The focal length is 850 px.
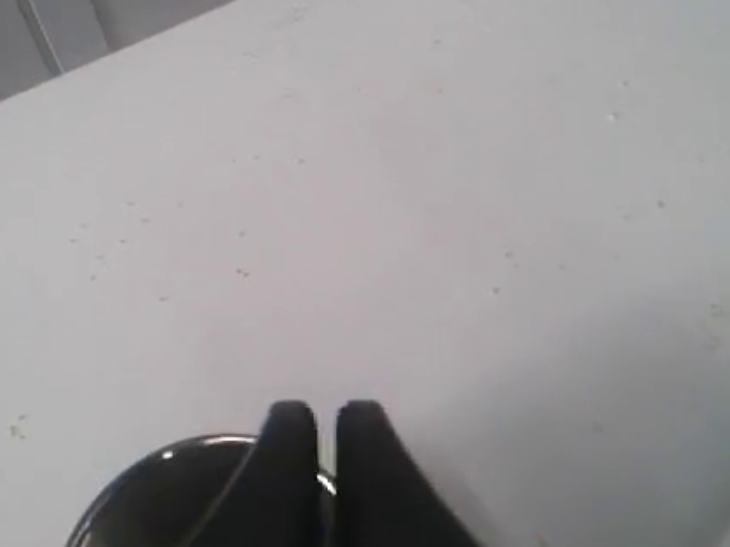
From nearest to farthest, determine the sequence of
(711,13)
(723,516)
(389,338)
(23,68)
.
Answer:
(723,516)
(389,338)
(711,13)
(23,68)

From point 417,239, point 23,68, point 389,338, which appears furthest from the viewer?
point 23,68

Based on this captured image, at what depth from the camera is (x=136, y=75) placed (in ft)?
1.251

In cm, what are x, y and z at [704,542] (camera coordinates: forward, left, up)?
(24.8, -9.3, -7.4)

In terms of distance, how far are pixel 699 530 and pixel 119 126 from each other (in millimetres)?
265

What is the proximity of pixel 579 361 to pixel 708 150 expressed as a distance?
0.107 metres

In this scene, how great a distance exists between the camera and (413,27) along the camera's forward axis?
15.29 inches

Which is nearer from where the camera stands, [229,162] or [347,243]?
[347,243]

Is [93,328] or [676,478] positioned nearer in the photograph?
[676,478]

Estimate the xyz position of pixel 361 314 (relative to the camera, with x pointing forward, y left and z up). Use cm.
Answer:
(29.9, 0.1, -1.4)

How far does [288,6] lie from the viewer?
0.404 m

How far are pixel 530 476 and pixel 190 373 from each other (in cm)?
11.4

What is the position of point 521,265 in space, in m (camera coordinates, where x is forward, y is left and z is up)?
(0.306, -0.055, 0.003)

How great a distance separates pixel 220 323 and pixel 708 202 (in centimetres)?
17.9

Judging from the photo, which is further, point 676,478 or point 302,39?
point 302,39

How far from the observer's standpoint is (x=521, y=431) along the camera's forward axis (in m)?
0.270

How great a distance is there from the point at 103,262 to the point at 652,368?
19.6cm

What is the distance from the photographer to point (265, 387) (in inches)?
11.19

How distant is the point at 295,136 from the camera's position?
0.352 metres

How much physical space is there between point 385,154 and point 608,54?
106 millimetres

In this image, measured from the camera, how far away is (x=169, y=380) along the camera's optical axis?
28.8cm

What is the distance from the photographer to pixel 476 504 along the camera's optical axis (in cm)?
25.8

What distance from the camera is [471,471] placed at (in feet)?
0.866
